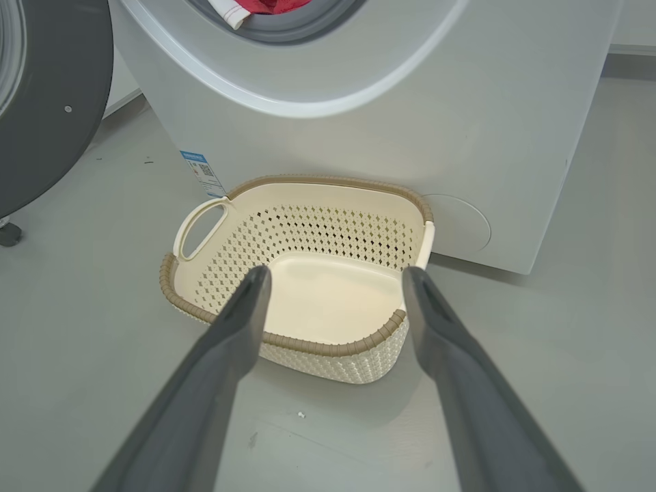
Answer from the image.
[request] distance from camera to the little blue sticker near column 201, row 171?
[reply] Roughly 51.2 cm
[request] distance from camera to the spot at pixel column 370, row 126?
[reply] Roughly 31.0 cm
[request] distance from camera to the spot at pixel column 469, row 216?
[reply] Roughly 33.6 cm
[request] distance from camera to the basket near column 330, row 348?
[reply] Roughly 24.9 cm
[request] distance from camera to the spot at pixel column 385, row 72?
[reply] Roughly 27.6 cm
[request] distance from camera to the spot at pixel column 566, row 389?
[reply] Roughly 29.6 cm
